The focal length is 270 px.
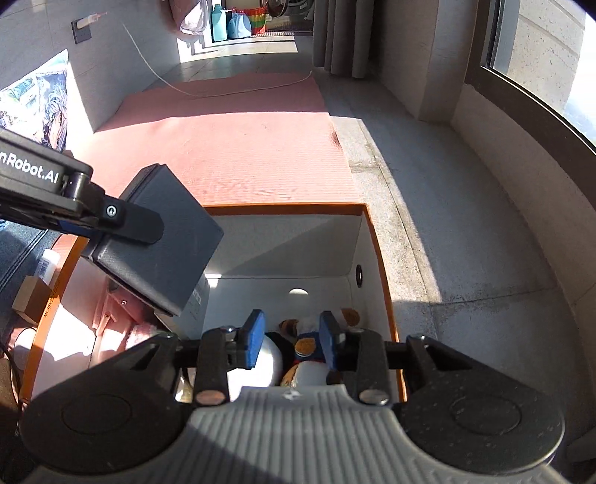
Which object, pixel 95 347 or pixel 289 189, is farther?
pixel 289 189

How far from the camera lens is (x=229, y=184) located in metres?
0.458

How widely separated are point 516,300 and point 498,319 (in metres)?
0.056

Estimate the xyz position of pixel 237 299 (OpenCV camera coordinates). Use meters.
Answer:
(-0.065, 0.057, 0.317)

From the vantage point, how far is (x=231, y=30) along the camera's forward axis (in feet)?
5.960

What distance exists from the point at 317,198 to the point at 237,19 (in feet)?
7.757

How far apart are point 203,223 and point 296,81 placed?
843 mm

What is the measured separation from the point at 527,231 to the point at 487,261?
16.2cm

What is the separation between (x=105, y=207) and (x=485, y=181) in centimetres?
64.2

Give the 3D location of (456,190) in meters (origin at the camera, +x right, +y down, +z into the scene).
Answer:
(0.314, -0.114, 0.461)

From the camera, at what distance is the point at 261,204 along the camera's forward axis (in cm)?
24.4

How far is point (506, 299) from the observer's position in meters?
0.311

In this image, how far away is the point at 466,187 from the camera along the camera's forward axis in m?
0.469

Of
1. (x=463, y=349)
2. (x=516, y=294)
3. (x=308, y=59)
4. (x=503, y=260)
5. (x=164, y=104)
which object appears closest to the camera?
(x=463, y=349)

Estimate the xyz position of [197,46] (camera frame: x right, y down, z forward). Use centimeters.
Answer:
(-69.0, -147.4, 153.4)

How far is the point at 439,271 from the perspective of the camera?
13.64 inches

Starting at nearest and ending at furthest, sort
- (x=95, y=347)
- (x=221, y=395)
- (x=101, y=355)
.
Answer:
(x=221, y=395), (x=101, y=355), (x=95, y=347)

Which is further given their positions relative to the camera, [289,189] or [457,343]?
[289,189]

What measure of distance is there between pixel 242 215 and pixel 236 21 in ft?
8.143

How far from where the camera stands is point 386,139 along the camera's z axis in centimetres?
57.6

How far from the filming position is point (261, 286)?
0.326 m

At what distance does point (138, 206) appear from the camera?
12.7cm

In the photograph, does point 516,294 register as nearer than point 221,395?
No
